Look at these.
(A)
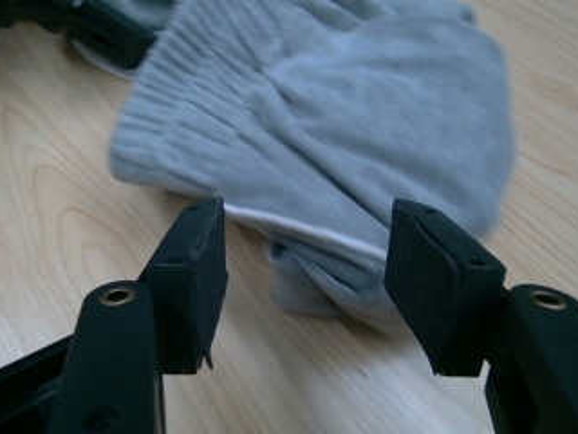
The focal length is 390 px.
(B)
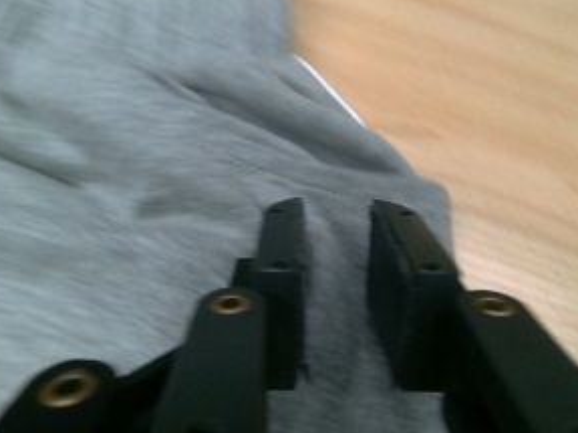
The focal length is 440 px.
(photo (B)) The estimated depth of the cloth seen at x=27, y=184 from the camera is 11.1 centimeters.
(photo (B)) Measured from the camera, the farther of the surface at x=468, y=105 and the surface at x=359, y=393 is the surface at x=468, y=105.
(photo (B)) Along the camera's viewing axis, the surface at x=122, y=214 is 10.7 centimeters out.
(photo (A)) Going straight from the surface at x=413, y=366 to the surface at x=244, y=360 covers 6.5 centimeters.
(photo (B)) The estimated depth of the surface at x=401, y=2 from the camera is 16.7 centimeters.
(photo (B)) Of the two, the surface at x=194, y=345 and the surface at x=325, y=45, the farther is the surface at x=325, y=45.
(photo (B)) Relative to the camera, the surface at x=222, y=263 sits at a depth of 10.0 centimeters.
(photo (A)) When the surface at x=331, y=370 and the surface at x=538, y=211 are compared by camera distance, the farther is the surface at x=538, y=211.
